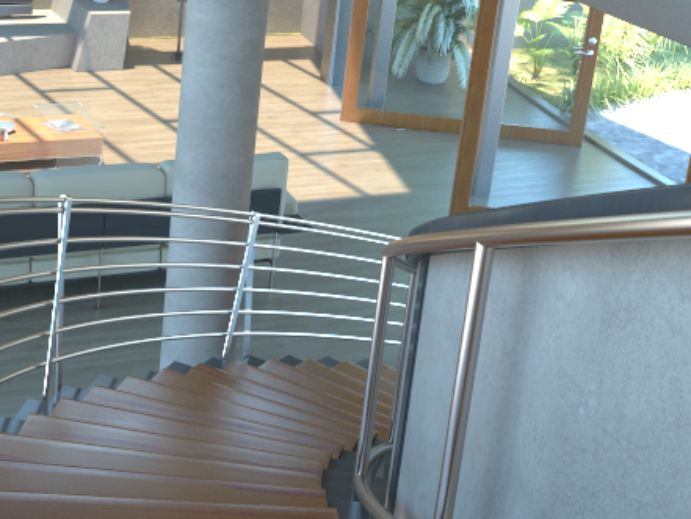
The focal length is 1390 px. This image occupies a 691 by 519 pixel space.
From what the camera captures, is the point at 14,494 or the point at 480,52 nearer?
the point at 14,494

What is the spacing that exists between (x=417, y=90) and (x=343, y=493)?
933 cm

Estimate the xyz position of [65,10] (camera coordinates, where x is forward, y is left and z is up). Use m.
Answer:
(14.25, 2.94, 2.60)

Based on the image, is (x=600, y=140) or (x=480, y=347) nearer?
(x=480, y=347)

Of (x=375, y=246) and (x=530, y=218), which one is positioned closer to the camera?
(x=530, y=218)

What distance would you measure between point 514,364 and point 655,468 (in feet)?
1.80

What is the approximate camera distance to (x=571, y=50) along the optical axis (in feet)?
34.9

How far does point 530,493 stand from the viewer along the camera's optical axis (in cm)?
279

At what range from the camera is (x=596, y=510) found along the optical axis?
2.54 m

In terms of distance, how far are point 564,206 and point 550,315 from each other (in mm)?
258

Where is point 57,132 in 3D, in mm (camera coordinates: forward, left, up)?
(11276, 2374, 1041)

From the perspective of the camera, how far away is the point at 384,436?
588 centimetres

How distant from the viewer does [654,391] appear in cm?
234

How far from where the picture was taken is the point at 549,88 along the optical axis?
35.3 feet

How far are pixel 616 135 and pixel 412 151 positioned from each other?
2.25m

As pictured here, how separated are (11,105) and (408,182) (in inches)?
148

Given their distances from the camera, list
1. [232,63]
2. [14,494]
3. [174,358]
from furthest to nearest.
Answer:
[174,358] > [232,63] > [14,494]

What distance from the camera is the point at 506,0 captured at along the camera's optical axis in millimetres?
10447

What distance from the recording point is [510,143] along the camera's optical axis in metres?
10.9

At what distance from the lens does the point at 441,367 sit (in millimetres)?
3411

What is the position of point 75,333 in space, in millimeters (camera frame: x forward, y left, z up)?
(8607, 1676, -459)

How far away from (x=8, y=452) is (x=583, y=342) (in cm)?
208

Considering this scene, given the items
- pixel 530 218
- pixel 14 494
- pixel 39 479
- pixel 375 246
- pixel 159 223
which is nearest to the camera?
pixel 530 218
